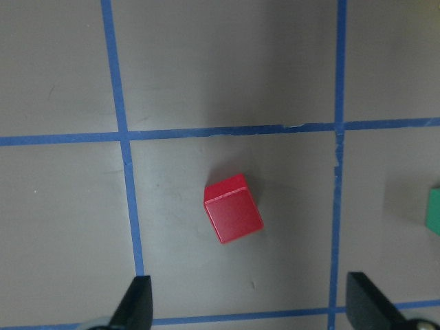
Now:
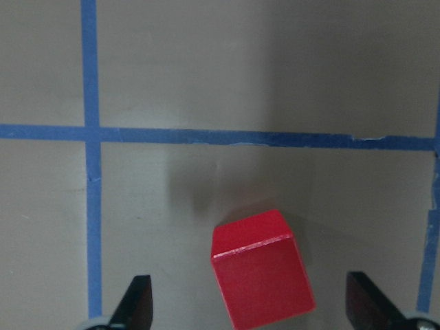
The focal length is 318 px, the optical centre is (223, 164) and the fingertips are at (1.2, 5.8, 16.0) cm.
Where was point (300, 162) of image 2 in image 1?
[253, 144]
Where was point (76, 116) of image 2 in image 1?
[113, 125]
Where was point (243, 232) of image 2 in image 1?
[220, 188]
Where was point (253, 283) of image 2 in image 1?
[227, 216]
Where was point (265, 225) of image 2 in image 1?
[232, 183]
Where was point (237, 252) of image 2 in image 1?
[217, 199]
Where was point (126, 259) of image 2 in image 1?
[152, 211]
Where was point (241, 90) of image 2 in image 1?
[213, 102]
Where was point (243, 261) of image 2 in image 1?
[221, 204]
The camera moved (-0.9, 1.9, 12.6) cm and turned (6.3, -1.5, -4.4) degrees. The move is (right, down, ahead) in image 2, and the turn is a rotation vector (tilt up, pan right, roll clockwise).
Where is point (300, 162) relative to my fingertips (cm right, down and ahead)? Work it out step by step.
In image 1: (253, 144)
Lens distortion: small
With the camera's turn undone = (253, 144) rotated by (-6.3, 1.5, 4.4) degrees = (262, 182)
Shift in x = 262 - 300 = -38 px
Pixels from centre = 262 - 223 = 39 px
Depth = (focal length × move right - pixels from centre × move ahead) / shift = (318 × (-0.9) - 39 × 12.6) / (-38) = (-286.2 - 491.4) / (-38) = -777.6 / (-38) = 20.5 cm
Right of the camera = (x - centre x) × depth / focal length = (300 - 223) × 20.5 / 318 = 5.0 cm
Down from the camera = (y - centre y) × depth / focal length = (162 - 164) × 20.5 / 318 = -0.1 cm
Offset = (right, down, depth) - fingertips = (5.0, -0.1, 20.5) - (1.2, 5.8, 16.0) = (3.8, -5.9, 4.5) cm
Between the fingers? no
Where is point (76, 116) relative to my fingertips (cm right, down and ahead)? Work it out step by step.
In image 1: (113, 125)
Lens distortion: small
With the camera's turn undone = (113, 125) rotated by (-6.3, 1.5, 4.4) degrees = (125, 152)
Shift in x = 125 - 76 = 49 px
Pixels from centre = 125 - 223 = -98 px
Depth = (focal length × move right - pixels from centre × move ahead) / shift = (318 × (-0.9) - (-98) × 12.6) / 49 = (-286.2 - (-1234.8)) / 49 = 948.6 / 49 = 19.4 cm
Right of the camera = (x - centre x) × depth / focal length = (76 - 223) × 19.4 / 318 = -9.0 cm
Down from the camera = (y - centre y) × depth / focal length = (116 - 164) × 19.4 / 318 = -2.9 cm
Offset = (right, down, depth) - fingertips = (-9.0, -2.9, 19.4) - (1.2, 5.8, 16.0) = (-10.2, -8.7, 3.4) cm
Between the fingers? no
